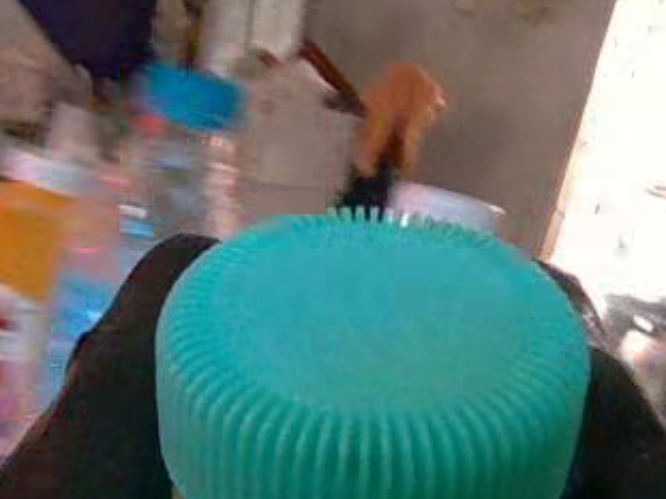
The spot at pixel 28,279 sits 329 millimetres from the camera.
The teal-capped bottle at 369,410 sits 57 millimetres from the camera.
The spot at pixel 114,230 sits 272 millimetres from the camera.
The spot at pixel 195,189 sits 273 millimetres from the camera.
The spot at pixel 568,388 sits 62 millimetres from the camera.
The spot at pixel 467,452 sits 57 millimetres from the camera.
